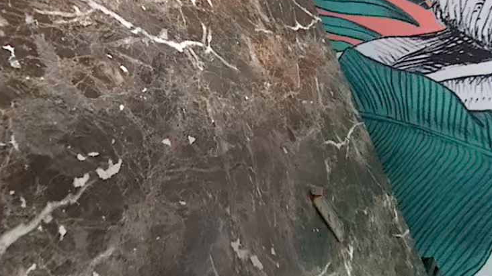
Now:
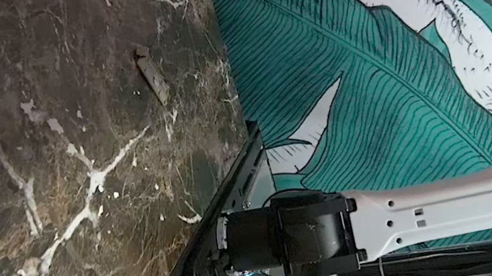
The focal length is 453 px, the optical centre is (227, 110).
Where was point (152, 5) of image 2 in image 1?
[320, 148]
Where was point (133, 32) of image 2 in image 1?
[307, 174]
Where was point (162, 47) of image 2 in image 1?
[332, 185]
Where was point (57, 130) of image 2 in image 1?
[258, 266]
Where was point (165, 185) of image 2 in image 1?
out of view
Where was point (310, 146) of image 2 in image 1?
out of view
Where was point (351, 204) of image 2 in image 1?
out of view
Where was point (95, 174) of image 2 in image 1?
out of view
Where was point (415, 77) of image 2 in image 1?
out of view
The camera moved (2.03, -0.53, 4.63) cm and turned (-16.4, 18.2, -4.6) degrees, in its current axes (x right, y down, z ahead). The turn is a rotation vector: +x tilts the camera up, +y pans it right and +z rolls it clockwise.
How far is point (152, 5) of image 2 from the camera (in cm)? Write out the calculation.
Same point in image 1: (320, 148)
Lens distortion: small, but non-square pixels can throw off triangulation
Depth ~ 48.6 cm
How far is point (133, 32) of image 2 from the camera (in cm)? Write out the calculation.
Same point in image 1: (307, 174)
Lens distortion: small
Corrected for the turn = (307, 174) rotated by (16.4, -18.2, 4.6) degrees = (161, 43)
Parallax in x = 161 - 133 = 28 px
Pixels from centre = 161 - 227 = -66 px
Depth = (focal length * move right - pixels from centre * move ahead) / parallax = (453 * 2.03 - (-66) * 4.63) / 28 = (919.59 - (-305.58)) / 28 = 1225.17 / 28 = 43.8 cm
